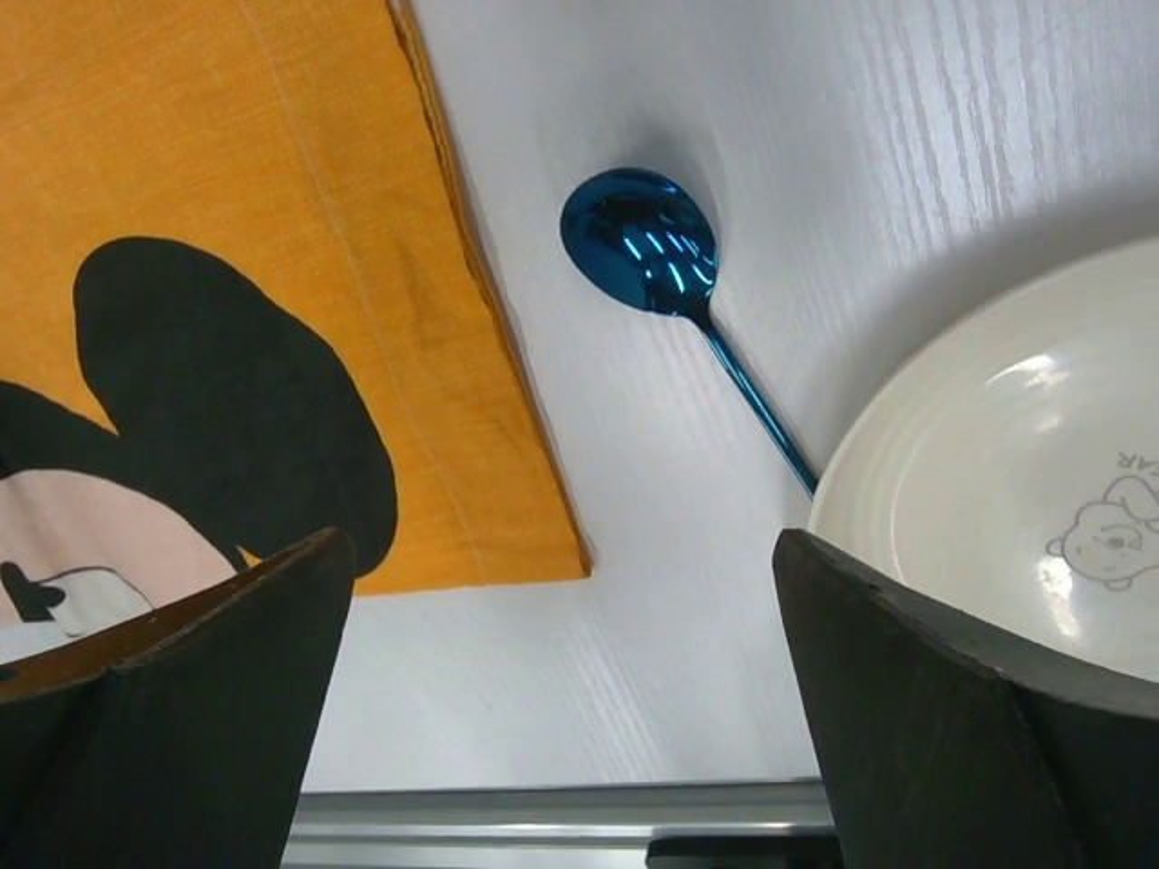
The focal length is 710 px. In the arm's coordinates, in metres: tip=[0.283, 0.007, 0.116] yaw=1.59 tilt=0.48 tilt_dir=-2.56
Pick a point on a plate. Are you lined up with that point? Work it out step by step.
Plate: pixel (991, 480)
Spot straight below the gripper: (649, 363)
Gap right in the picture ≈ 0.113 m
Gap up in the picture ≈ -0.026 m
Picture right, in the arm's axes = (cos(yaw), sin(yaw)) = (cos(1.59), sin(1.59)) = (-0.019, 1.000)
Picture up, in the arm's axes = (-sin(yaw), cos(yaw)) = (-1.000, -0.019)
Move = gap right × picture right + gap up × picture up = 0.113 × (-0.019, 1.000) + (-0.026) × (-1.000, -0.019) = (0.024, 0.113) m
Goal = tip + move = (0.283, 0.007) + (0.024, 0.113) = (0.307, 0.120) m
Length of the move = √(0.024² + 0.113²) = 0.116 m
Lined up (within 0.02 m)? 0.116 ≥ 0.02, so no
